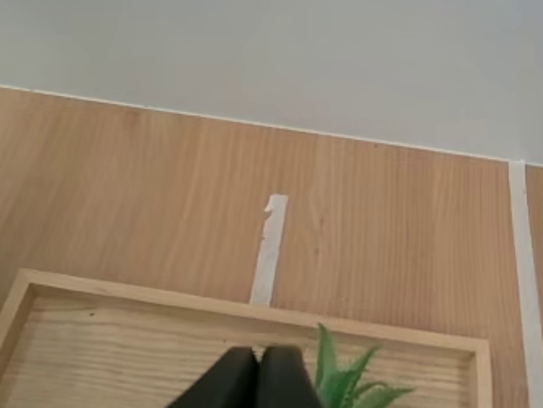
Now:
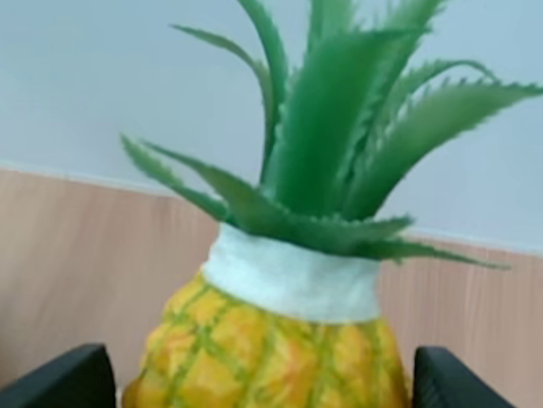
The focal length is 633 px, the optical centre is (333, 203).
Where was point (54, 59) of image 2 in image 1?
out of view
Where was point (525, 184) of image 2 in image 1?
[488, 82]
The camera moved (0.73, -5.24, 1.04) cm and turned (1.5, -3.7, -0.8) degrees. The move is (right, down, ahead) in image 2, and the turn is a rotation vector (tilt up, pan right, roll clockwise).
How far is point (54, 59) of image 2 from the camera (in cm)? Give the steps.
Match in image 1: out of view, so can't triangulate
Depth ≈ 34.9 cm
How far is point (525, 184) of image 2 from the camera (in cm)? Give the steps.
Match in image 1: (488, 82)
Lens distortion: small
Without the rotation = (488, 82) rotated by (-1.5, 3.7, 0.8) degrees = (533, 100)
Disparity in y = 100 - 184 = -84 px
Pixels from centre = 100 - 203 = -103 px
Depth = (focal length · move down - pixels from centre · move ahead) / disparity = (633 · (-5.24) - (-103) · 1.04) / (-84) = (-3316.92 - (-107.12)) / (-84) = -3209.8 / (-84) = 38.2 cm
